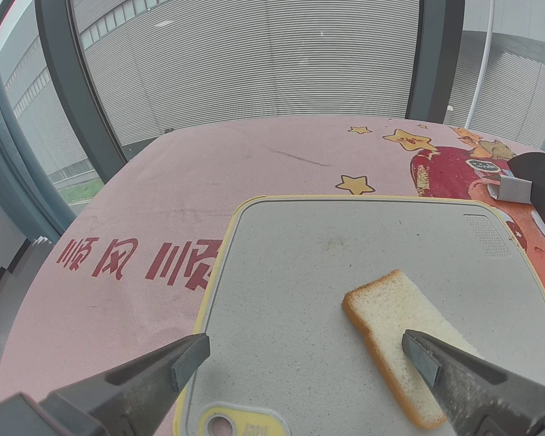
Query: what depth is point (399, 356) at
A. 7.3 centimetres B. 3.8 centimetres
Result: A. 7.3 centimetres
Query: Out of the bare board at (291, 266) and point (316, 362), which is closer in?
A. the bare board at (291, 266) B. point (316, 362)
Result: B. point (316, 362)
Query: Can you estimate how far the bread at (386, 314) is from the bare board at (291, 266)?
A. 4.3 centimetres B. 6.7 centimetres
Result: B. 6.7 centimetres
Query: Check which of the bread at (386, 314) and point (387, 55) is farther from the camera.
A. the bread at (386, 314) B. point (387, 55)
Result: B. point (387, 55)
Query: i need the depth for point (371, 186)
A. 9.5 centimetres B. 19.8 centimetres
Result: B. 19.8 centimetres
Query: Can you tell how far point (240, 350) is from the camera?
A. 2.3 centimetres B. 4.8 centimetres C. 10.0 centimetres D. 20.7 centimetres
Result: C. 10.0 centimetres
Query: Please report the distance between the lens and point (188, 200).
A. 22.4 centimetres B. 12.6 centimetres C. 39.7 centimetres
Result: A. 22.4 centimetres
